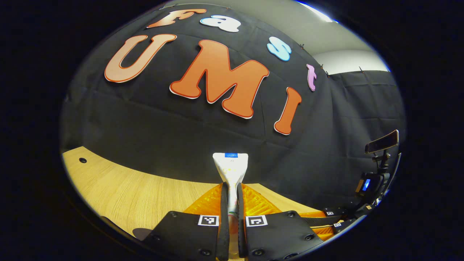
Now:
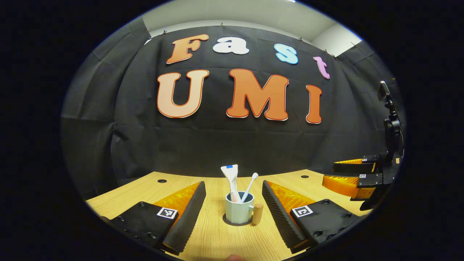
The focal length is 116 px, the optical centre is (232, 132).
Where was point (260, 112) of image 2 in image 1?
[216, 97]
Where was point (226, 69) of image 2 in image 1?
[198, 39]
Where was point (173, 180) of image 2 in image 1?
[93, 162]
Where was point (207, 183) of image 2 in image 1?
[127, 178]
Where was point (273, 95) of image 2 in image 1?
[243, 83]
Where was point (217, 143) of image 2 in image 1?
[144, 125]
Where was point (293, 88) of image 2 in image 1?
[270, 84]
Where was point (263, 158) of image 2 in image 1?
[202, 162]
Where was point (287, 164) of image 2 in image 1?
hidden
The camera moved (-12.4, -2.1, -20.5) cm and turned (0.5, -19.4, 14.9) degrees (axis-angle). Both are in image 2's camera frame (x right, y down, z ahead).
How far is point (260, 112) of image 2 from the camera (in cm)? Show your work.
In image 1: (216, 97)
Lens distortion: too large to triangulate
Depth: about 67.2 cm
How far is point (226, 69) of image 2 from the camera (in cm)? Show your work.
In image 1: (198, 39)
Lens distortion: too large to triangulate
Depth: about 63.1 cm
